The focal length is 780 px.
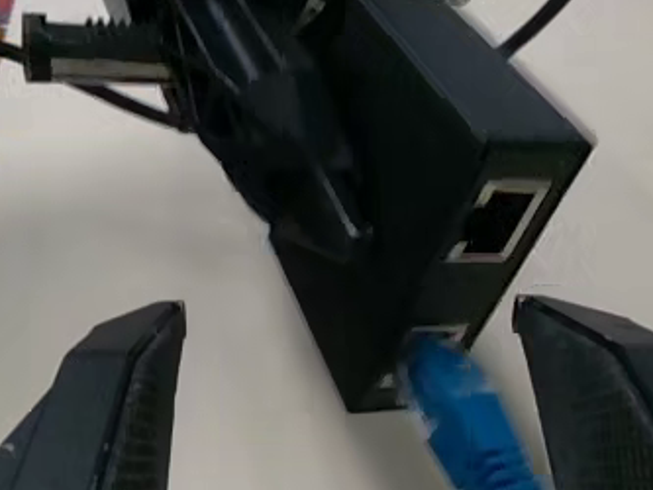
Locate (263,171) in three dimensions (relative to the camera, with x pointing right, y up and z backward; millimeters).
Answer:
(-11, 13, -134)

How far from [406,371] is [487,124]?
0.160 ft

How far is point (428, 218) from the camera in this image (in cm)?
12.3

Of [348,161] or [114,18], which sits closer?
[348,161]

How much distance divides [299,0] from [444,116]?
0.188 ft

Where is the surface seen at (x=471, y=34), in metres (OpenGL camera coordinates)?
(0.025, 0.036, -0.136)

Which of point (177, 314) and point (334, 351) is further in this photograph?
point (334, 351)

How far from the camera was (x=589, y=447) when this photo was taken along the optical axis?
0.08 meters

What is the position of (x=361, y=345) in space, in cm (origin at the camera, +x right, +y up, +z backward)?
(0.6, -1.9, -14.5)

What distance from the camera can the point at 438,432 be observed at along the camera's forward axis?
0.13 m

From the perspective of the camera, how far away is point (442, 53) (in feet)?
0.42

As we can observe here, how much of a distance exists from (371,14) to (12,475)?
3.86 inches

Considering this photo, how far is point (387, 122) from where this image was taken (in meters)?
0.13

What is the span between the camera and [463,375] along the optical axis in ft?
0.44

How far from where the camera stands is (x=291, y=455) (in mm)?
222

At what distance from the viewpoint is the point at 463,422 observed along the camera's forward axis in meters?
0.13

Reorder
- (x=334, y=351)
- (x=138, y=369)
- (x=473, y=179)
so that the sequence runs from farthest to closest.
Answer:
(x=334, y=351) → (x=473, y=179) → (x=138, y=369)

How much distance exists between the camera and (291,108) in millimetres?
127

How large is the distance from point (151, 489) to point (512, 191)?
69mm

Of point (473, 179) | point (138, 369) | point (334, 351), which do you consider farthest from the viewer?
point (334, 351)

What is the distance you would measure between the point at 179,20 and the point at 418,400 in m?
0.09

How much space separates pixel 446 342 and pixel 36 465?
100 millimetres

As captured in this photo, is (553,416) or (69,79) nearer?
(553,416)
